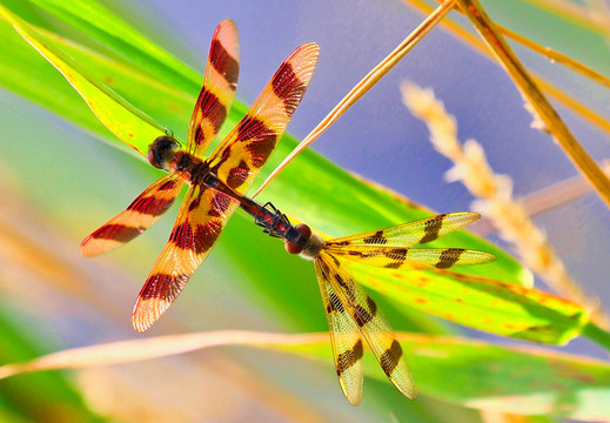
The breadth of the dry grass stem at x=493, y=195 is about 10 millimeters.
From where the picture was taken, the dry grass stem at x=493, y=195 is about 178 millimeters away.
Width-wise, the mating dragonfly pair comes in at 64 millimeters.
